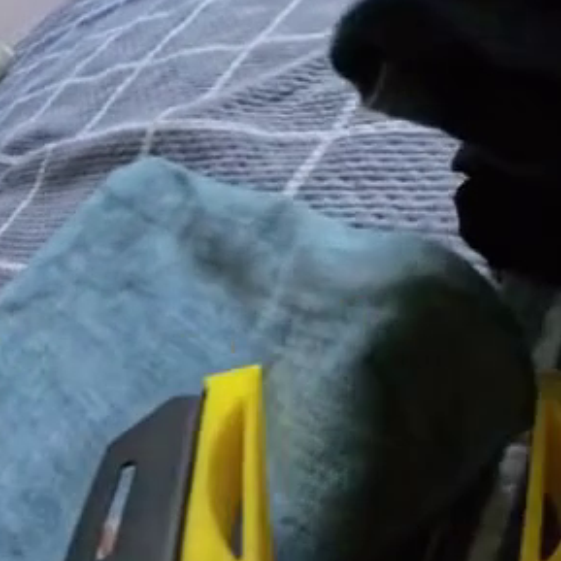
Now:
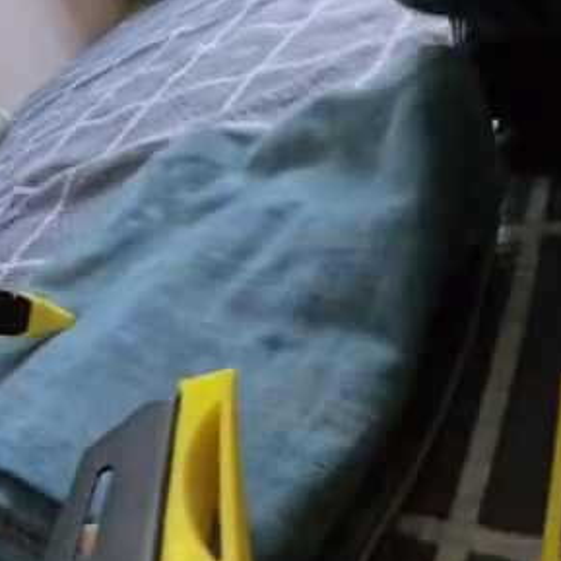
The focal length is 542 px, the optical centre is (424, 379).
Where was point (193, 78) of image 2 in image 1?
[190, 39]
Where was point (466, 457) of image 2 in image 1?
out of view
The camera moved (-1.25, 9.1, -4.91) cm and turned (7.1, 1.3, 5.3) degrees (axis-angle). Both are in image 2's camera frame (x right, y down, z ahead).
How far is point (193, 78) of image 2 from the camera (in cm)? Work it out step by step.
In image 1: (190, 39)
Lens distortion: too large to triangulate
Depth ≈ 58.2 cm
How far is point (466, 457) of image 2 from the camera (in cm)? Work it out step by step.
In image 1: out of view, so can't triangulate
Depth ≈ 19.6 cm
